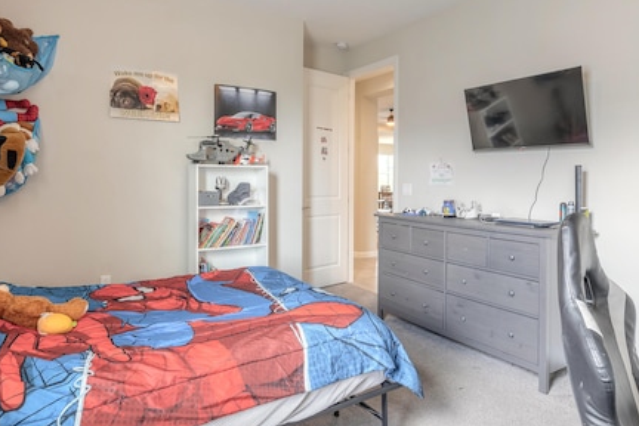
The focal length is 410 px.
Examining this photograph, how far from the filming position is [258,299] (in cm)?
220

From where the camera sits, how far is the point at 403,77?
4.05m

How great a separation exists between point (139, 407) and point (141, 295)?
1074 millimetres

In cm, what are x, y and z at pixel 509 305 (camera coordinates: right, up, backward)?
(121, -58, -271)

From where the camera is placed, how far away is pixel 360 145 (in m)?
5.74

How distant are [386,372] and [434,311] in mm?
1496

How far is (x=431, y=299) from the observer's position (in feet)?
10.6

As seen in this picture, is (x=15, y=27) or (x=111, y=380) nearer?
(x=111, y=380)

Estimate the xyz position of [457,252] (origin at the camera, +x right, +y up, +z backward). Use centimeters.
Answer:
(98, -27, -299)

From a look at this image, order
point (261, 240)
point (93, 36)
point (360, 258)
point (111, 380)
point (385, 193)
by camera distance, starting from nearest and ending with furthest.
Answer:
point (111, 380), point (93, 36), point (261, 240), point (360, 258), point (385, 193)

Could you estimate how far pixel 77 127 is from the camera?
9.68 feet

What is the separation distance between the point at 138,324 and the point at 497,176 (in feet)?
8.94

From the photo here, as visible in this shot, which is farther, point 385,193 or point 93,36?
point 385,193

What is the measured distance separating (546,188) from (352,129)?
2312mm

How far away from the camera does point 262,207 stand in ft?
12.0

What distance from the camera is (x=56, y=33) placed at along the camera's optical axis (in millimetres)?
2833

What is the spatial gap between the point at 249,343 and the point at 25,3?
9.36 feet

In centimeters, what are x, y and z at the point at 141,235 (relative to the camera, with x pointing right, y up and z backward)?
(-141, -17, -327)

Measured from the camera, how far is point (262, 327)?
5.72 ft

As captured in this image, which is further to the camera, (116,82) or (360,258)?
(360,258)

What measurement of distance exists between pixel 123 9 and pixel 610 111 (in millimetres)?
3513

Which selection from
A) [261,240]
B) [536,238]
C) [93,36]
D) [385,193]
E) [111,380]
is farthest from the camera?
[385,193]

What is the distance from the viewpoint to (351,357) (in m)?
1.75
